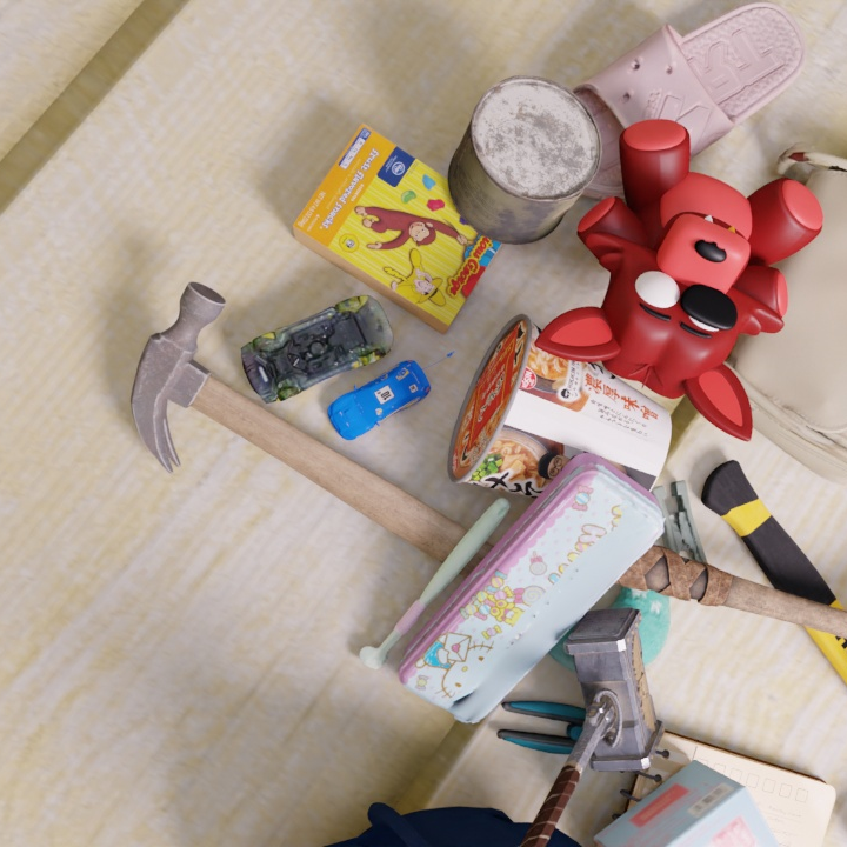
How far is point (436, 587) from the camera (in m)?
0.74
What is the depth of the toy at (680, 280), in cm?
73.4
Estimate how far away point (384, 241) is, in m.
0.75
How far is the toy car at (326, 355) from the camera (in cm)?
75.5
